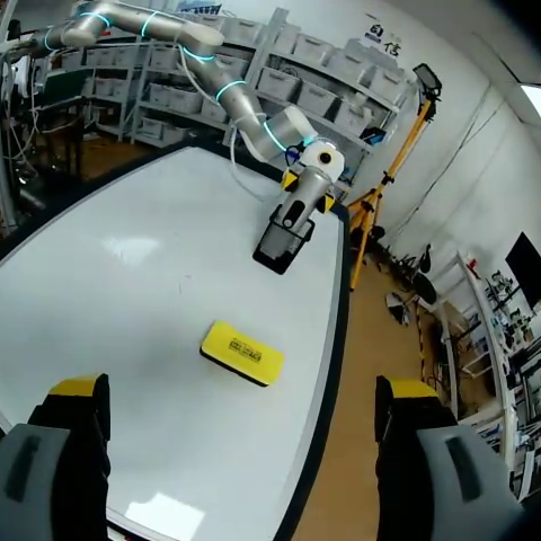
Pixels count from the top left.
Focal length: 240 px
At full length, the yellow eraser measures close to 11.1 centimeters.
